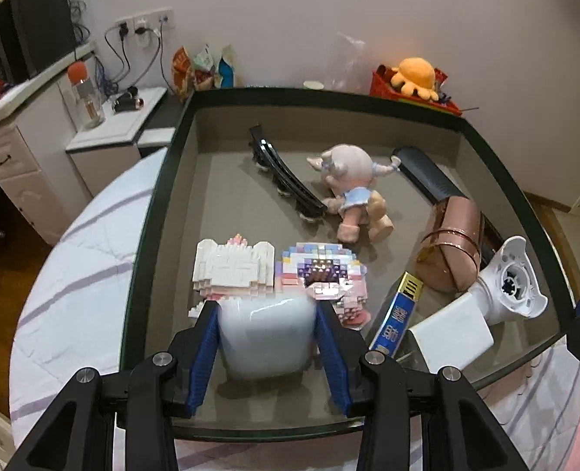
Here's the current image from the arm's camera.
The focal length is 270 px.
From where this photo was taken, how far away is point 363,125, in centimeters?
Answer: Somewhere near 23.0 cm.
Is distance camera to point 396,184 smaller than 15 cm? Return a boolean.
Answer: False
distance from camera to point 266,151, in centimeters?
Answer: The camera is 19.7 cm from point 266,151.
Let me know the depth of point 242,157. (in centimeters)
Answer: Approximately 22.2 cm.
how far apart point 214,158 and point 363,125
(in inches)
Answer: 5.5 in or so.
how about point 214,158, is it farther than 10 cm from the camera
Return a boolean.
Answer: True
